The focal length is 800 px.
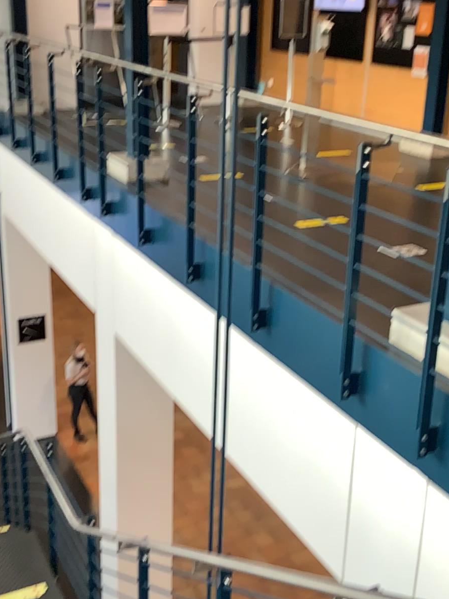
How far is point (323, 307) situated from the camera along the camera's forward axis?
14.1 ft

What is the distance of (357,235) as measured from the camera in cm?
342

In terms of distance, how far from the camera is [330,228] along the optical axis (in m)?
4.85

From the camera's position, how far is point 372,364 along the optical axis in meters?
3.69

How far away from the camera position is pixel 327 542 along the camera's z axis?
4235 mm

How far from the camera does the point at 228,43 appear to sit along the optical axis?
255 centimetres

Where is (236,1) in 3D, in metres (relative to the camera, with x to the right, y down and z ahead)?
(0.04, -0.95, 2.53)

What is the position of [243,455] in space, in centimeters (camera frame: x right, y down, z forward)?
(12, 96, 498)

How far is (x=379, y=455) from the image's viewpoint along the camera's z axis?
12.3ft

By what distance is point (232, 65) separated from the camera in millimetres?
2576

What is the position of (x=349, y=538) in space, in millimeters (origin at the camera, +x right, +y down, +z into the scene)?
(625, 1188, 4039)

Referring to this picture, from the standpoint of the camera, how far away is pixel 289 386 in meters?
4.44
